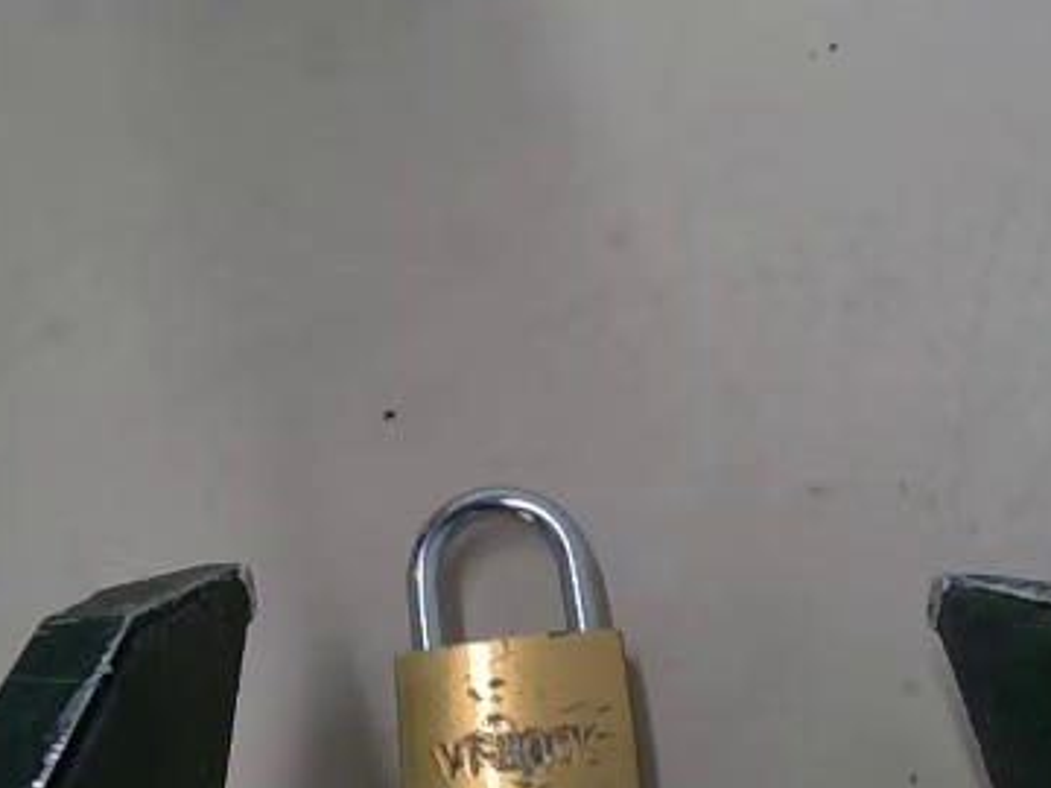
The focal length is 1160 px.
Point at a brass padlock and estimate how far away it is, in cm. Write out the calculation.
Position in the image: (518, 751)
Edges: (402, 775), (638, 760)
Size in pixels = √((638 - 402)² + (775 - 760)²) = 236 px
Physical size ≈ 2.2 cm
Depth = focal length · physical size / size in pixels = 1160 · 2.2 / 236 = 10.8 cm
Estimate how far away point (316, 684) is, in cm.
11.1
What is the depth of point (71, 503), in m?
0.121
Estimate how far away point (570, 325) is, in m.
0.126
